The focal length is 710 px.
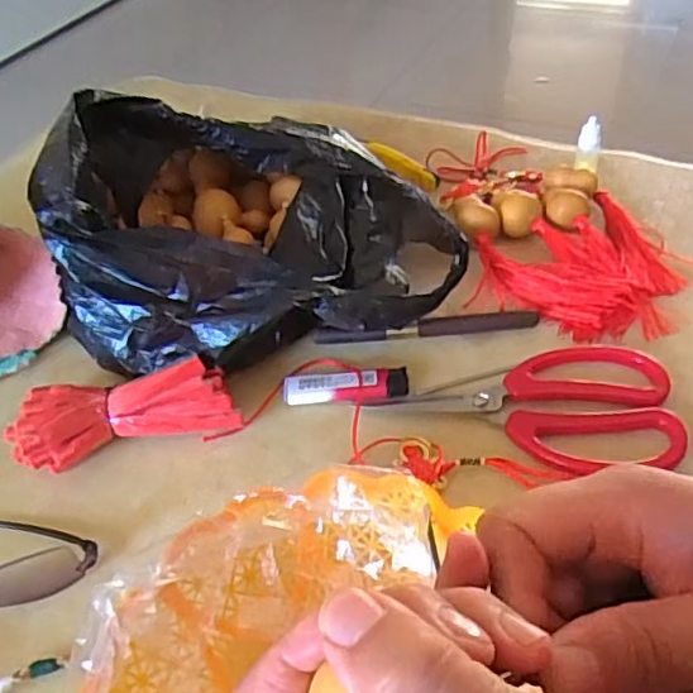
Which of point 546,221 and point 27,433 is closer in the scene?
point 27,433

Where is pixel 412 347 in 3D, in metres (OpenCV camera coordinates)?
(0.046, 0.000, 0.492)

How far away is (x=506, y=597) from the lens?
20.5 centimetres

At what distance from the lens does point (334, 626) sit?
6.34 inches

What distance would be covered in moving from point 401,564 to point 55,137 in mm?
331

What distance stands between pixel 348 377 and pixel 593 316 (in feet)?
0.576

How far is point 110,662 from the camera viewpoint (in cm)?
28.9

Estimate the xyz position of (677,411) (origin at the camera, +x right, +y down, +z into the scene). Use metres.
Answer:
(0.204, 0.040, 0.438)

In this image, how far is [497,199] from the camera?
0.567m

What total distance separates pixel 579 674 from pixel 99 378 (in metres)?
0.391

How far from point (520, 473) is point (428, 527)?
9.3 cm

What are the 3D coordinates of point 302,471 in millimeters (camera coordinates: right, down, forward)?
(-26, 75, 428)

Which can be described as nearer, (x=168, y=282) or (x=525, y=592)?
(x=525, y=592)

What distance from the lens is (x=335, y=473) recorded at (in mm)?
351

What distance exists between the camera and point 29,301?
0.532m

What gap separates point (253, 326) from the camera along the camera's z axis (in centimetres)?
43.2

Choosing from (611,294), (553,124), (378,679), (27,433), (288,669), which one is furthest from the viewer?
(553,124)

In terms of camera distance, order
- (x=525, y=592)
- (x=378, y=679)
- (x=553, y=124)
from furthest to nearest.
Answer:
(x=553, y=124)
(x=525, y=592)
(x=378, y=679)

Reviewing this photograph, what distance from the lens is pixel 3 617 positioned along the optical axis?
0.375 meters

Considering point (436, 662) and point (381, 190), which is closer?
point (436, 662)

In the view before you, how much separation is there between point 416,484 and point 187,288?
197mm

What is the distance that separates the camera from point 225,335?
1.431ft

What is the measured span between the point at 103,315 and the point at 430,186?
11.85 inches
